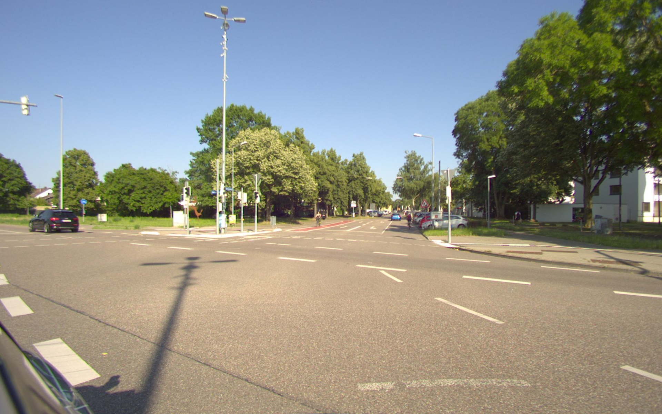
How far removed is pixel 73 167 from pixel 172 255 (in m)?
82.2

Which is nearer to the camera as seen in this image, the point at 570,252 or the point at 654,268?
the point at 654,268

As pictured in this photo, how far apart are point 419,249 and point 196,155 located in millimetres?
57490

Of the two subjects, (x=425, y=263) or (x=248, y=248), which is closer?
(x=425, y=263)

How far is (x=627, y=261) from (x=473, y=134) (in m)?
49.4

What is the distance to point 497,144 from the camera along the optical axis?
184 feet

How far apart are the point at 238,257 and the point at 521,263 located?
9.32m

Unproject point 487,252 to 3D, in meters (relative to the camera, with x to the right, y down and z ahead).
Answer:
(6.57, 1.85, 14.03)

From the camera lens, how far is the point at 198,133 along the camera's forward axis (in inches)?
2421

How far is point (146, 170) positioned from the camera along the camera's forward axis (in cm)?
7114

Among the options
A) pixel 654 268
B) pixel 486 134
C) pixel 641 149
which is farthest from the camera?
pixel 486 134

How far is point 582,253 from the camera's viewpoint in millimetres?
13176

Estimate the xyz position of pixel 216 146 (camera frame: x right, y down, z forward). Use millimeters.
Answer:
(-17935, -9455, 56381)

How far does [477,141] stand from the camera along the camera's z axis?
60.9 m

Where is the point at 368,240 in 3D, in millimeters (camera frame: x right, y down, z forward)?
(2530, 2011, 20508)

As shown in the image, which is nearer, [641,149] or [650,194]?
[641,149]

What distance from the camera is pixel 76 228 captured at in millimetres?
23589

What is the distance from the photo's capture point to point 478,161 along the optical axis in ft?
203

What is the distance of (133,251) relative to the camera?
13002 mm

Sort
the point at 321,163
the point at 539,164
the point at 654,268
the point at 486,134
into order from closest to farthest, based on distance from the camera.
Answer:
the point at 654,268 → the point at 539,164 → the point at 486,134 → the point at 321,163

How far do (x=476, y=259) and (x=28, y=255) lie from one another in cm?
1547

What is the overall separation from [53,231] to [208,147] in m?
47.2

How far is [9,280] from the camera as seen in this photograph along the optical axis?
7.29m
